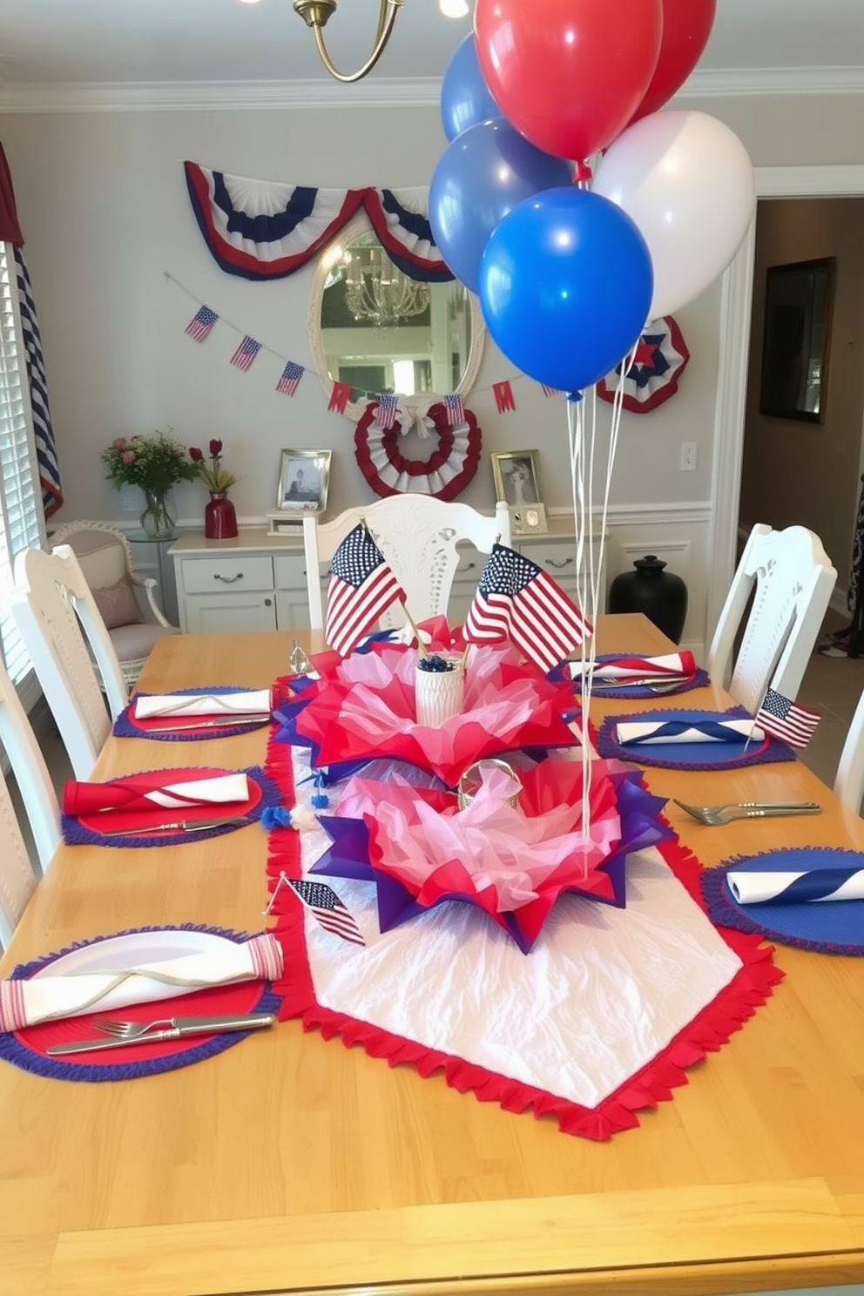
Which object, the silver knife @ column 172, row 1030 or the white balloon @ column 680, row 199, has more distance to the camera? white balloon
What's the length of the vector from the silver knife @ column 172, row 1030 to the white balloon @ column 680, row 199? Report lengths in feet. 4.0
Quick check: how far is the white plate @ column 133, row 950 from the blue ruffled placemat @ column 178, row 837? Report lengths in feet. 1.0
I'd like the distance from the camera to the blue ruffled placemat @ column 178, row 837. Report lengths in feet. 7.7
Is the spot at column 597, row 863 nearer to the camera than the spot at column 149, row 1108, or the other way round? spot at column 149, row 1108
